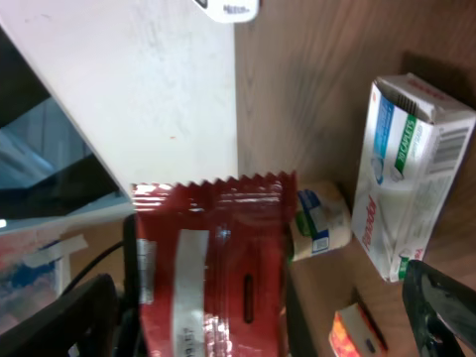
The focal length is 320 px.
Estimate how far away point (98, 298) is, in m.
0.078
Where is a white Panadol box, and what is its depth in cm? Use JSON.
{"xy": [420, 123], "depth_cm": 14.2}
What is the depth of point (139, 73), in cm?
61.3
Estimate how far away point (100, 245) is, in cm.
102.1
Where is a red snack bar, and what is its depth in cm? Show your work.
Position in the image: (211, 224)
Opposite edges: (139, 265), (284, 265)
Span in the image = 284 - 139 = 145 px
Real span ≈ 4.6 cm
Distance = focal length × real span / span in the image = 320 × 4.6 / 145 = 10.2 cm
